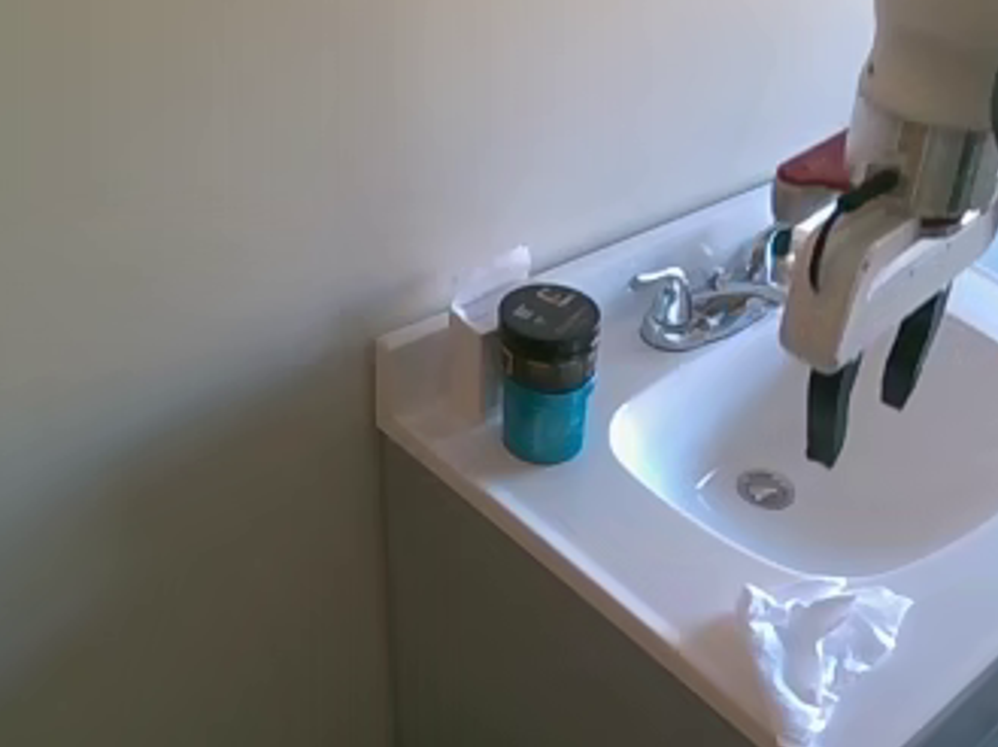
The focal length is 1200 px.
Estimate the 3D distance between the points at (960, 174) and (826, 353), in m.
0.112
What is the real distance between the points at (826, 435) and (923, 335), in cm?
9.8
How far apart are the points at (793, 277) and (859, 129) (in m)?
0.085
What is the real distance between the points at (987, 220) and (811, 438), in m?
0.169
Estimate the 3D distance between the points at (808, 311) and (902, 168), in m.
0.086
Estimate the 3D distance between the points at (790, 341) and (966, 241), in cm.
15.0
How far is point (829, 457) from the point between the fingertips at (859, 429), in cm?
5.0
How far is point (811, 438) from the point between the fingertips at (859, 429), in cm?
5.3
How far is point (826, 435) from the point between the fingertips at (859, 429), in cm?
5.8
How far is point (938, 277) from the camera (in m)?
0.707
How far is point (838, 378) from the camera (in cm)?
68.5
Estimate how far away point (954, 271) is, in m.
0.722
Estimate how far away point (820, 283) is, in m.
0.616
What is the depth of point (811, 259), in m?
0.605
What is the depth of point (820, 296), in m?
0.619
